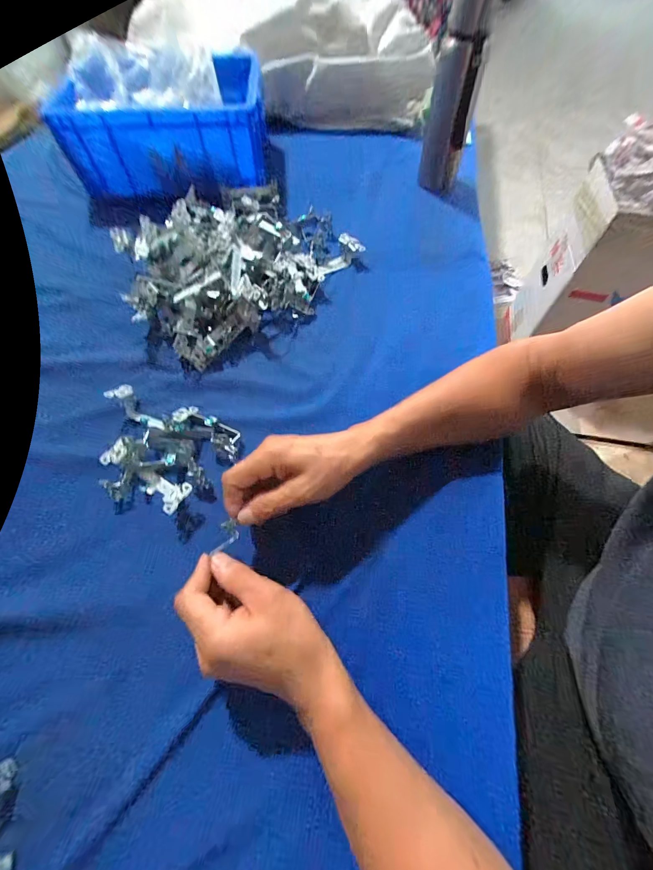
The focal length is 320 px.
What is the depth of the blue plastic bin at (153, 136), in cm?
61.5
